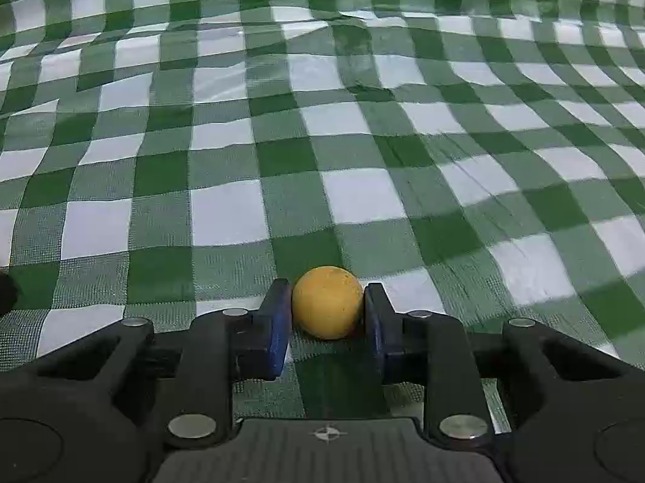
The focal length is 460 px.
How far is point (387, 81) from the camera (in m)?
0.284
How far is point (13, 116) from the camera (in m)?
0.237
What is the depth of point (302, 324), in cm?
13.5
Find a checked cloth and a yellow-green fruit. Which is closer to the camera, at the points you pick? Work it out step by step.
Checked cloth: at (180, 40), depth ≈ 30.1 cm
Yellow-green fruit: at (327, 295), depth ≈ 13.1 cm
Depths: 13.1 < 30.1
Answer: yellow-green fruit
